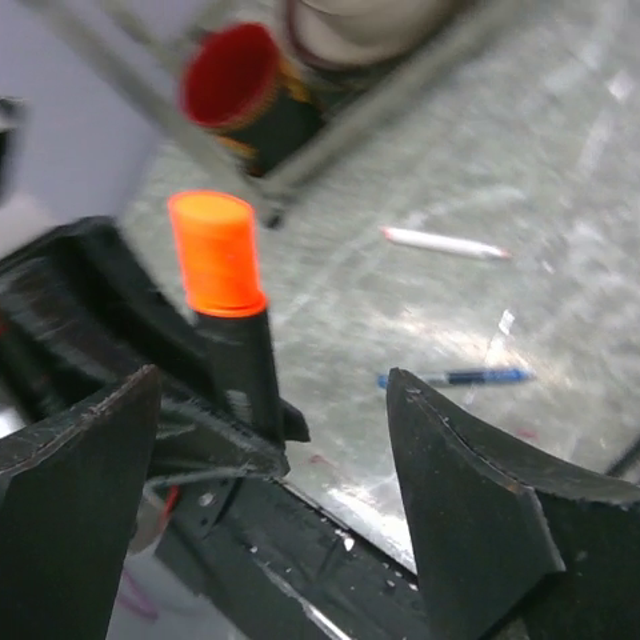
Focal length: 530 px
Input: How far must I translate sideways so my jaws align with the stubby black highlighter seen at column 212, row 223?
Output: 1.7 cm to the left
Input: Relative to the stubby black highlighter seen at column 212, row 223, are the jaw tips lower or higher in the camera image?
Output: lower
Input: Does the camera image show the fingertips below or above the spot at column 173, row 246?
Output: below
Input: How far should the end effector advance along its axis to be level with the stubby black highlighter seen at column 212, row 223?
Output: 3.4 cm
